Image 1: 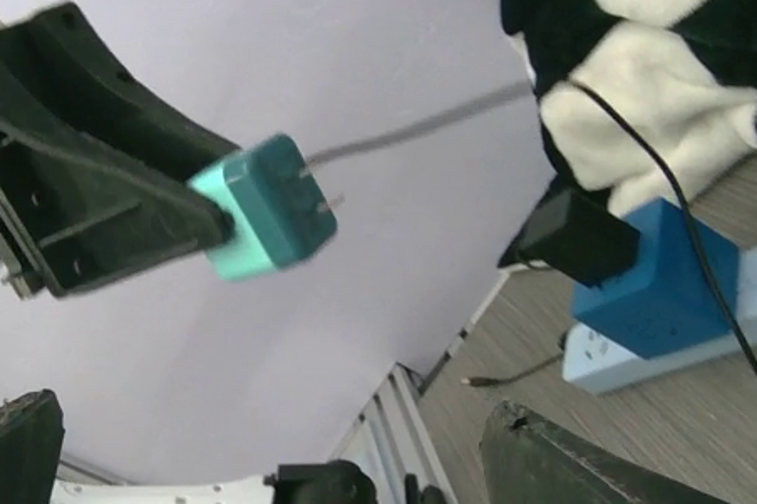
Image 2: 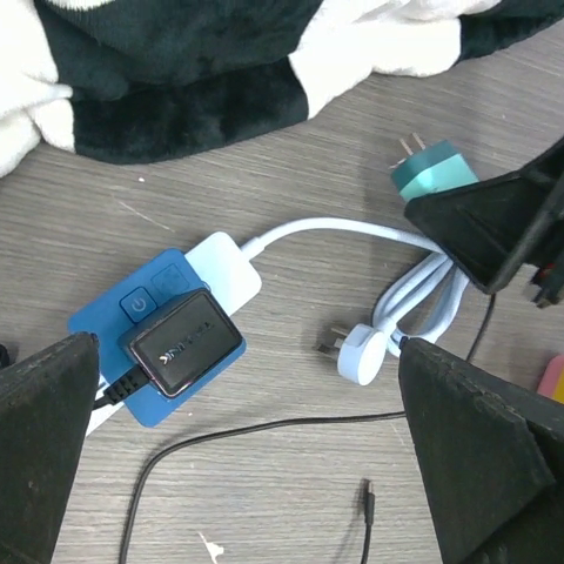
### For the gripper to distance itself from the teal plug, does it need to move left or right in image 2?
left

